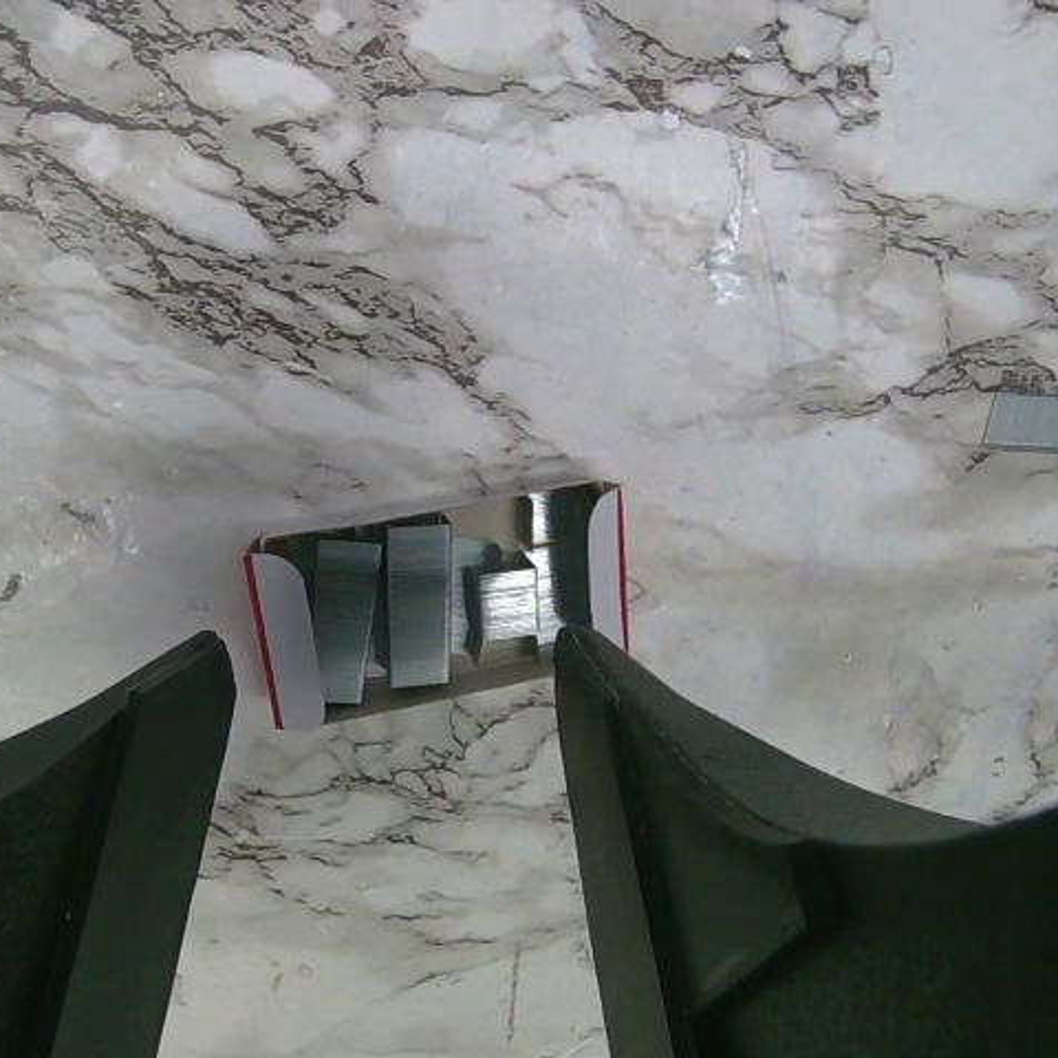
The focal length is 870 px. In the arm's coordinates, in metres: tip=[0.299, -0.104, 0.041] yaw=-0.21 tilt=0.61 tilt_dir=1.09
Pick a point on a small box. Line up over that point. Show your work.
Small box: at (560, 538)
Going straight down, the gripper lands at: (373, 598)
Offset right in the image ≈ 0.039 m
Offset up in the image ≈ 0.009 m
Image right, in the arm's axes = (cos(yaw), sin(yaw)) = (cos(-0.21), sin(-0.21)) = (0.978, -0.208)
Image up, in the arm's axes = (-sin(yaw), cos(yaw)) = (0.208, 0.978)
Move = offset right × image right + offset up × image up = 0.039 × (0.978, -0.208) + 0.009 × (0.208, 0.978) = (0.040, 0.001) m
New position = tip + move = (0.299, -0.104) + (0.040, 0.001) = (0.339, -0.103) m
Length of the move = √(0.040² + 0.001²) = 0.040 m
Lined up before the move (within 0.02 m)? 0.040 ≥ 0.02, so no
